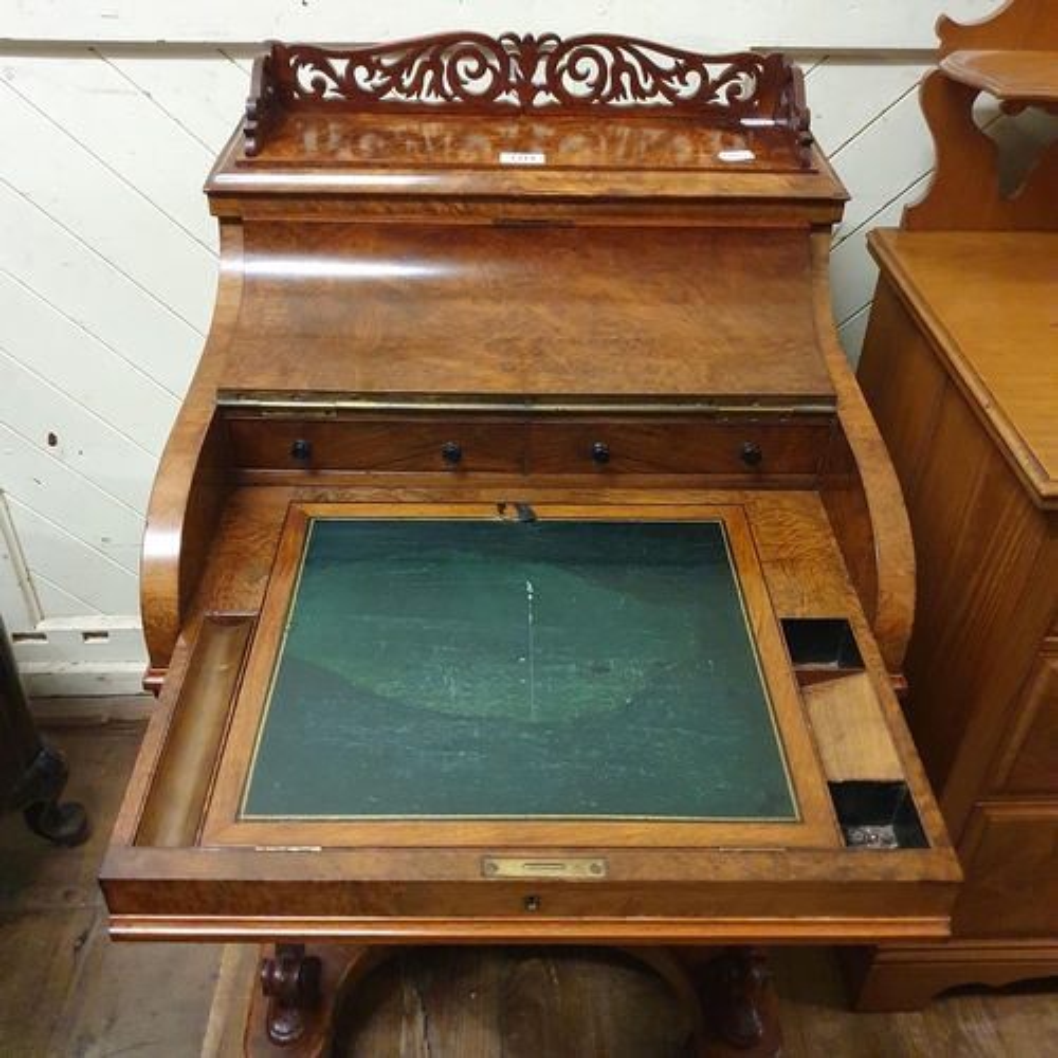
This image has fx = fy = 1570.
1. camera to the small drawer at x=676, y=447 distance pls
Approx. 1.24 metres
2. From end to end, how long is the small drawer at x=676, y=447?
Approx. 0.23 metres
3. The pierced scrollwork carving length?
Approx. 0.46 metres
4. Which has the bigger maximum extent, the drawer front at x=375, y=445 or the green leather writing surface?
The green leather writing surface
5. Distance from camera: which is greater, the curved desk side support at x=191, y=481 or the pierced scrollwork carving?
The pierced scrollwork carving
